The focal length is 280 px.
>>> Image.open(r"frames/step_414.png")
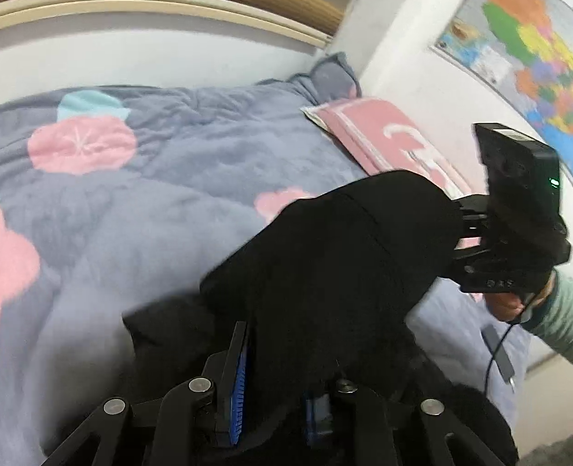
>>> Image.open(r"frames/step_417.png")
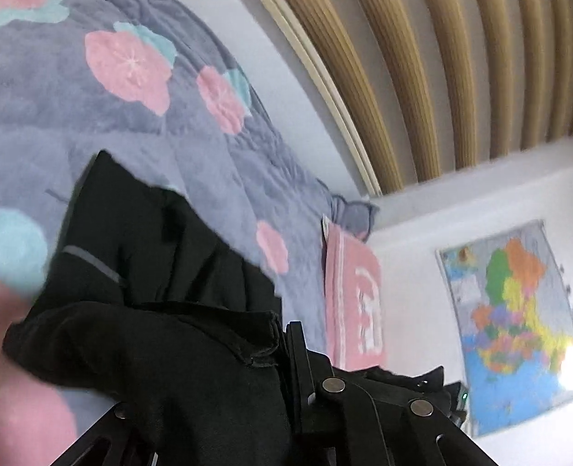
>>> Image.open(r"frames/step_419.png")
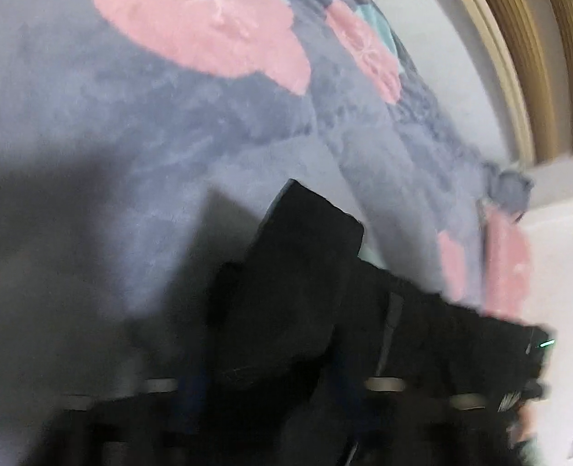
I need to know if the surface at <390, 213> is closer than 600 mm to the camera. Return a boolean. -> true
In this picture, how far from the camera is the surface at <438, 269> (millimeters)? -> approx. 403 mm
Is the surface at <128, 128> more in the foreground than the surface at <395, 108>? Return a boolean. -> true
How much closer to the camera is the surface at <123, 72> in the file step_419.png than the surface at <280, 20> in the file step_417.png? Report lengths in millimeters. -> 509 mm
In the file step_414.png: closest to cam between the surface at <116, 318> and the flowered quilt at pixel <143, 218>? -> the surface at <116, 318>
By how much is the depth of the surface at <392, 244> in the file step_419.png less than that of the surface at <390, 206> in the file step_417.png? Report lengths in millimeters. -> 962 mm
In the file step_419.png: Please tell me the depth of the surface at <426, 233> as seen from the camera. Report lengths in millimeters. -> approx. 388 mm
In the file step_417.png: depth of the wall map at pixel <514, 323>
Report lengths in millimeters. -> approx. 908 mm
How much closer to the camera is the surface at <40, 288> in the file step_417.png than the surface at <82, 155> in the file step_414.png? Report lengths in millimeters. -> 183 mm
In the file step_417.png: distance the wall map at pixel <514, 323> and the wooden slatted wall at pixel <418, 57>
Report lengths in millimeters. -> approx. 1134 mm
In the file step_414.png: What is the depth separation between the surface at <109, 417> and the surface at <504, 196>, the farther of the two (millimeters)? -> approx. 81 mm
